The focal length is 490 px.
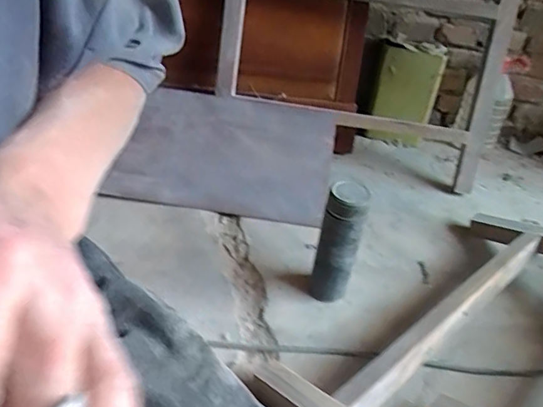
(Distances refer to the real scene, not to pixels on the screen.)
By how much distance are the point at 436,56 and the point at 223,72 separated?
0.573m

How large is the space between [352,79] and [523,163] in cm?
60.9

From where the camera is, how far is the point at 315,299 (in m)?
0.852

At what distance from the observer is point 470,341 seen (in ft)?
2.728

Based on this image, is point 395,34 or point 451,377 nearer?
point 451,377

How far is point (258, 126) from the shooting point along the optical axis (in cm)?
110.4

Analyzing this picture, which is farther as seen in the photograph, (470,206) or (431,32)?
(431,32)

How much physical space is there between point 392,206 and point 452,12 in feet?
2.054

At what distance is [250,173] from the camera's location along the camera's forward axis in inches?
41.72

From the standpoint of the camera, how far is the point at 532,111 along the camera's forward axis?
152.2 cm

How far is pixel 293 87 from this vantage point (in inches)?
47.92

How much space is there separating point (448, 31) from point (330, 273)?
937 millimetres

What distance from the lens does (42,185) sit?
0.244 m

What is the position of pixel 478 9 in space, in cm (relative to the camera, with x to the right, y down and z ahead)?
(52.7, -49.3, 122.4)

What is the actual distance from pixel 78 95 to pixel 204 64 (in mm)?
893

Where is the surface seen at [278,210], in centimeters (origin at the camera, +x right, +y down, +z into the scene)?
(1.5, 1.5, 102.4)

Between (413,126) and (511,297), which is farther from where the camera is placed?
(413,126)

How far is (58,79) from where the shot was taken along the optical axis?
30.3cm

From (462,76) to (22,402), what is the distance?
1.427m

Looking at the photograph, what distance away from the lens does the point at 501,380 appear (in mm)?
750

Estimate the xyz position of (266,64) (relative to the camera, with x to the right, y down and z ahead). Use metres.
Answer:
(-0.012, -0.349, 1.221)

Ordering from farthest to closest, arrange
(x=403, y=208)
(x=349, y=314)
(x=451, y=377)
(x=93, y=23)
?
(x=403, y=208) → (x=349, y=314) → (x=451, y=377) → (x=93, y=23)

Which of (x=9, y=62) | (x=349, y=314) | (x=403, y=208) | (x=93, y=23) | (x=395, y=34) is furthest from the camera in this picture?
(x=395, y=34)
